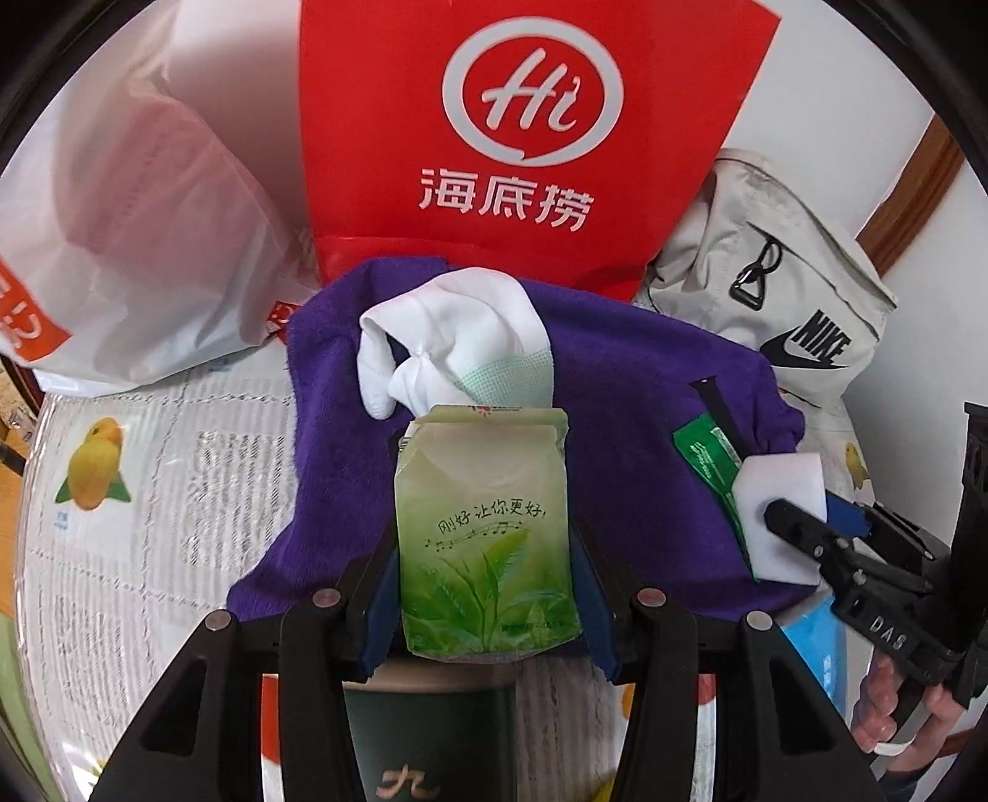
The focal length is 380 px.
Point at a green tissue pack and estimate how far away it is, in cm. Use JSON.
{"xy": [481, 474], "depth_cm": 10.9}
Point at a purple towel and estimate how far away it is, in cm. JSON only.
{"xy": [625, 363], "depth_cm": 26.1}
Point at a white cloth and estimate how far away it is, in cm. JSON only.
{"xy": [471, 329], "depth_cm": 16.9}
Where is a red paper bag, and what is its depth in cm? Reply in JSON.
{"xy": [543, 140], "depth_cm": 14.8}
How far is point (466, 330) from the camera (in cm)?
16.7
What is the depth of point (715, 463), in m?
0.235
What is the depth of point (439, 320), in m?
0.160
